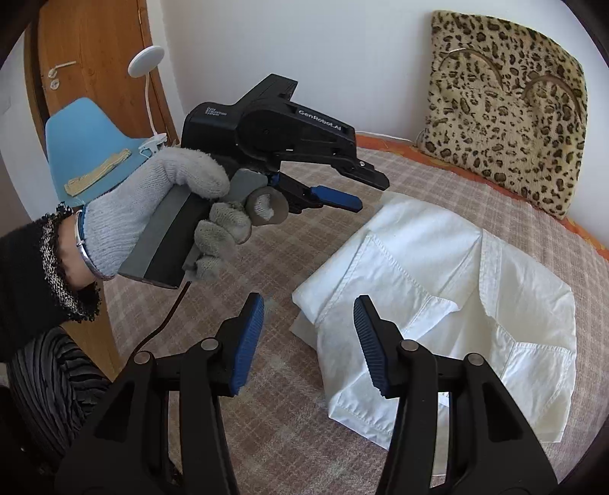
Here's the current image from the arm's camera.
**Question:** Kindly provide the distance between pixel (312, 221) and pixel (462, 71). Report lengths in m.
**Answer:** About 0.449 m apart.

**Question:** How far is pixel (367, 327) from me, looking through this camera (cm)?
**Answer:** Its depth is about 9.4 cm.

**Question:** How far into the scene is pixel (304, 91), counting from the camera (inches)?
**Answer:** About 25.2 in.

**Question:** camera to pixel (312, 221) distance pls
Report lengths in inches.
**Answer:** It's roughly 12.1 in from the lens.

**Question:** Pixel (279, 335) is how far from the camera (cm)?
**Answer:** The camera is 20.5 cm from pixel (279, 335).

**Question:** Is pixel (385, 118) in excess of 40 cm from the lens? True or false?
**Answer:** True

